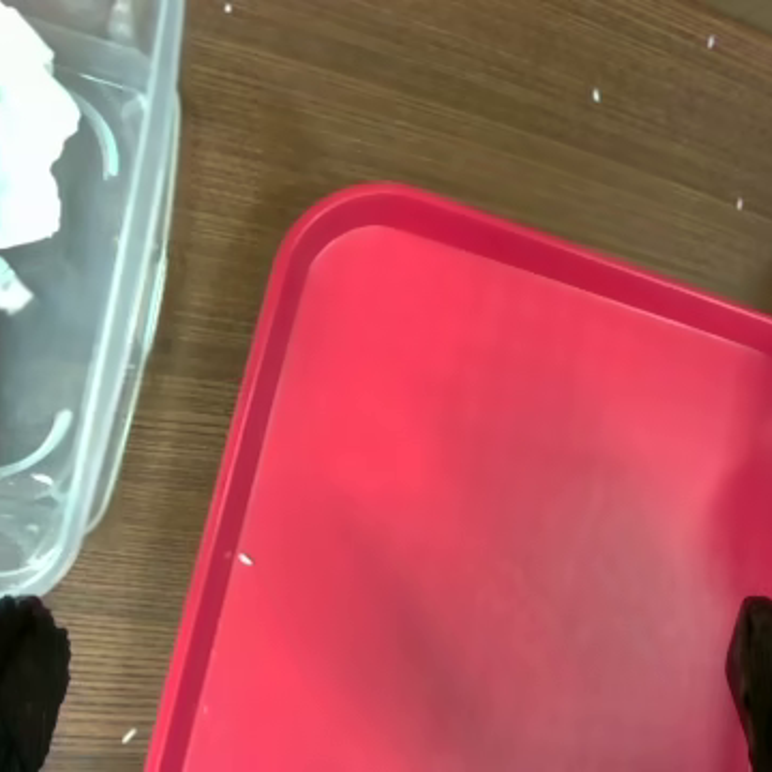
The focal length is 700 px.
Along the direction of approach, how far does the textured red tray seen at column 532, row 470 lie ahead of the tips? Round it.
About 8in.
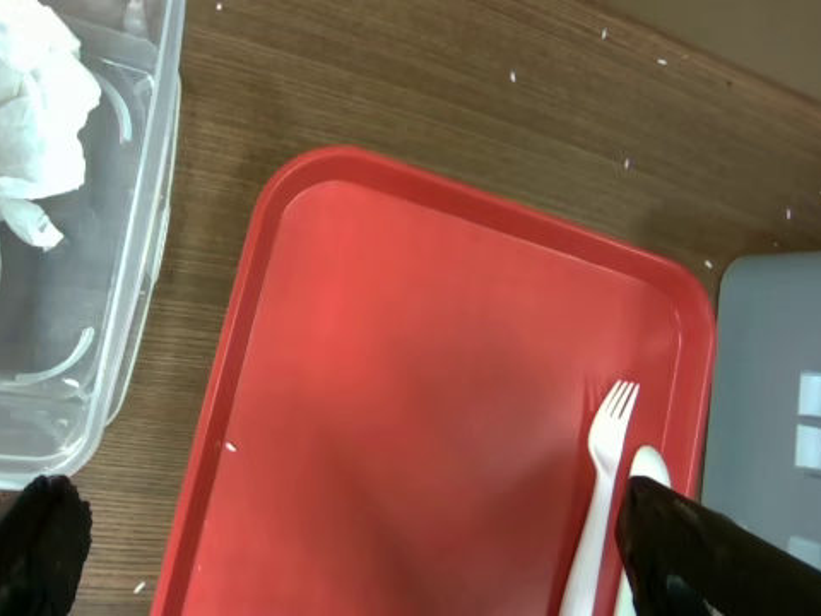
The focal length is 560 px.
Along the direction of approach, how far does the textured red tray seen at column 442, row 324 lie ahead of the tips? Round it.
About 8in.
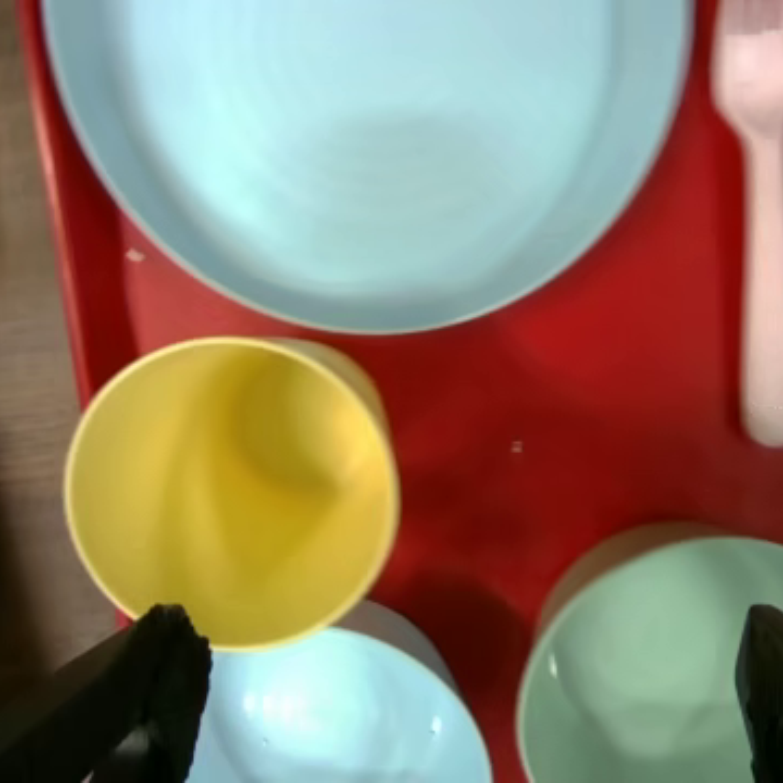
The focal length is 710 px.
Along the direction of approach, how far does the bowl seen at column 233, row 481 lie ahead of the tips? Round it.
About 5in.
